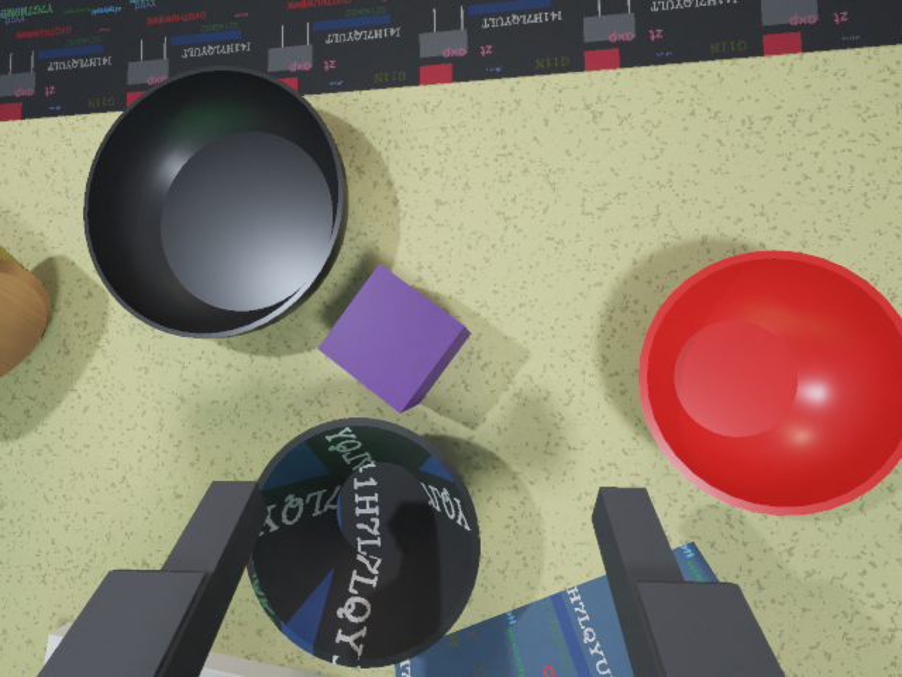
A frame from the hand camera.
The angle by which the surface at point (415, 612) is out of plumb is 32°.
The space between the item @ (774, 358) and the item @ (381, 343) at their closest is 6.4 cm.
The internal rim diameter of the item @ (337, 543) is 8.3 cm.
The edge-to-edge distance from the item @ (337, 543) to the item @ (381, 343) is 0.4 cm.
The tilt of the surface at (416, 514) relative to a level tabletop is 0°.
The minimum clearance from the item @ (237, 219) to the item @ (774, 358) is 12.4 cm.
